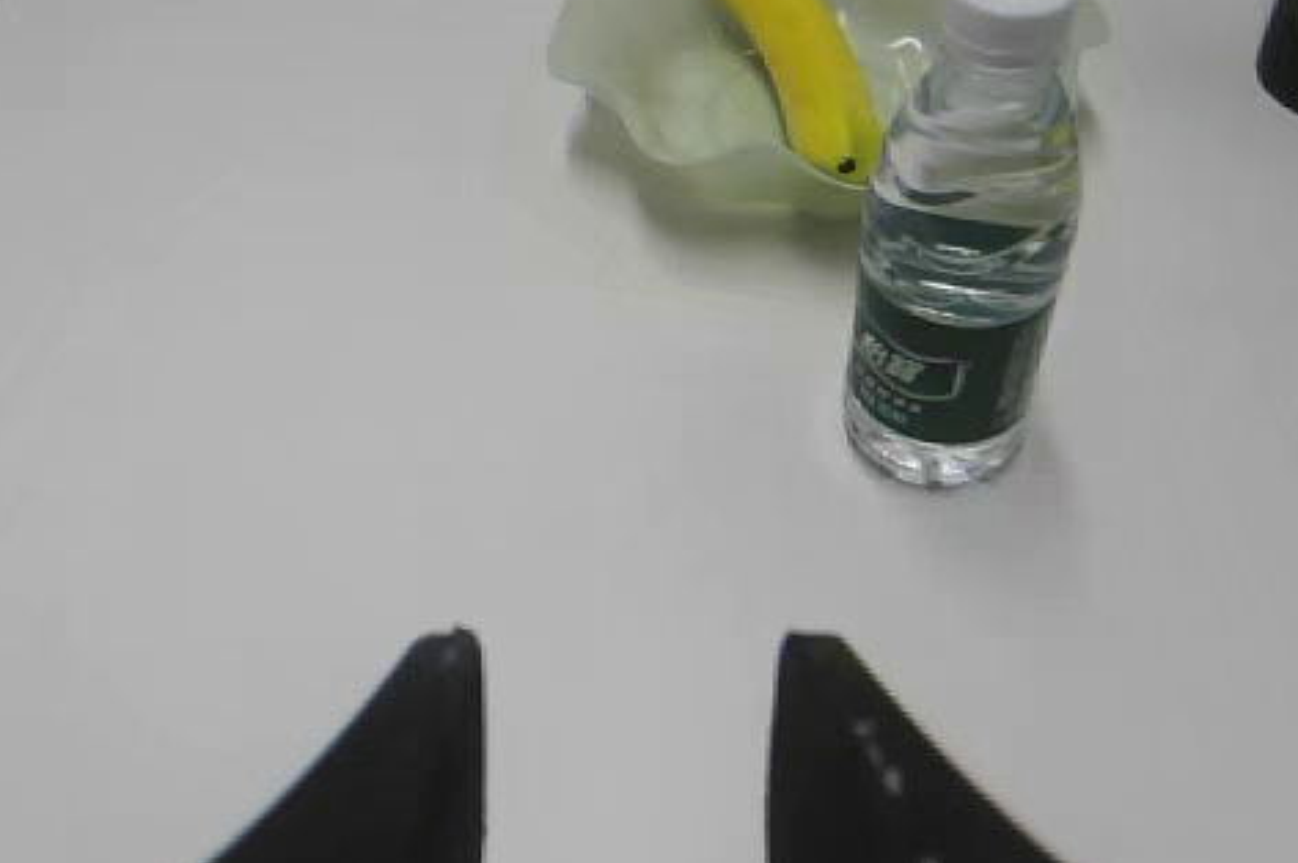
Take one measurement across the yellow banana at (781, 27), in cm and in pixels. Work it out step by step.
Physical size: about 3.5 cm
Opposite edges: (749, 46), (825, 2)
Size in the image = sqrt((825 - 749)^2 + (46 - 2)^2) = 88 px
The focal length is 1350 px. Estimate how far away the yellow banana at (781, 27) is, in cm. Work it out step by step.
Distance from the camera = focal length * physical size / size in the image = 1350 * 3.5 / 88 = 53.7 cm
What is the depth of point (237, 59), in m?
0.628
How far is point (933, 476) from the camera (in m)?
0.436
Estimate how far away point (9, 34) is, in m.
0.648
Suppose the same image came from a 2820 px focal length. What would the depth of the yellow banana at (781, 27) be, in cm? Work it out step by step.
Distance from the camera = focal length * physical size / size in the image = 2820 * 3.5 / 88 = 112.2 cm
